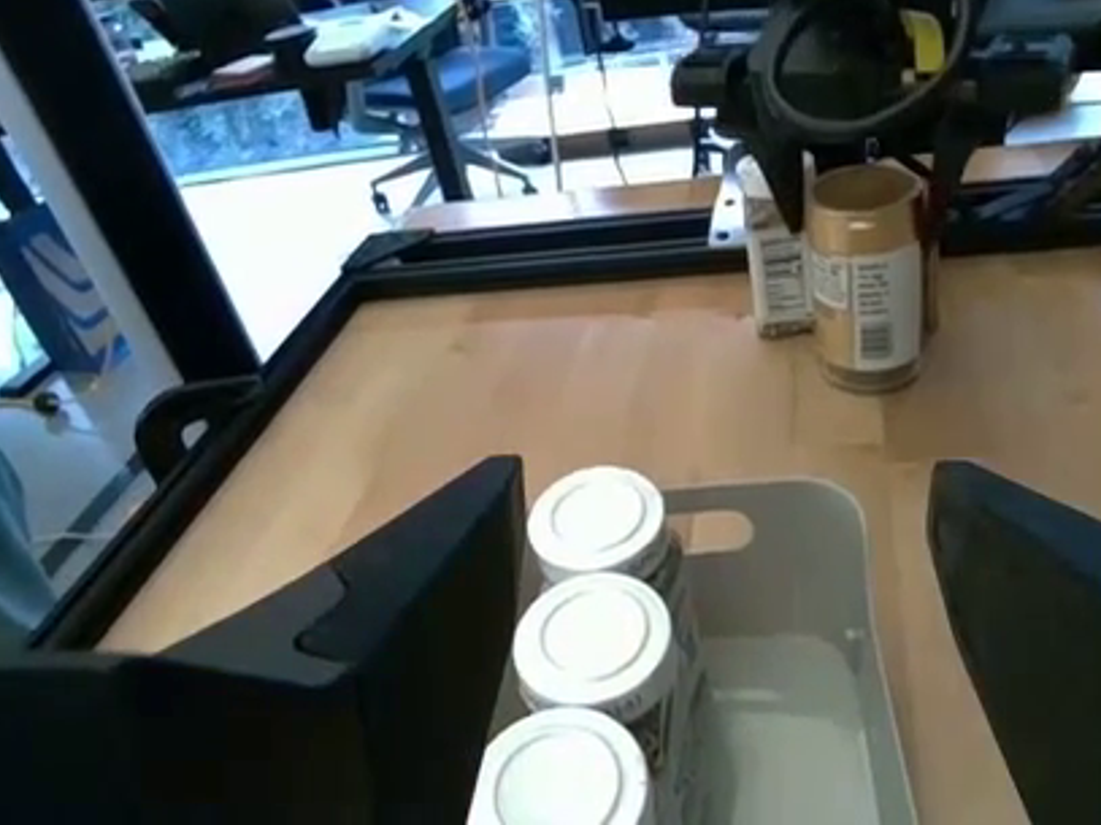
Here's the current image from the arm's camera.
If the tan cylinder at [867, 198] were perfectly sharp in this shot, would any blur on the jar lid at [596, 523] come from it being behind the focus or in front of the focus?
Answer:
in front of the focus
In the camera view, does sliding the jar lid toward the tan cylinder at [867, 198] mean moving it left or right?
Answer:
right
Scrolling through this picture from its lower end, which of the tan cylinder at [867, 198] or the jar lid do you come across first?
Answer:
the jar lid
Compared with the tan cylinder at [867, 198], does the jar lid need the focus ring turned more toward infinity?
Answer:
no
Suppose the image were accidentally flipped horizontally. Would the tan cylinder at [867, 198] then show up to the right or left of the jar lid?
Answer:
left
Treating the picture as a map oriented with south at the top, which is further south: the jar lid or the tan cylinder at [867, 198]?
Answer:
the tan cylinder
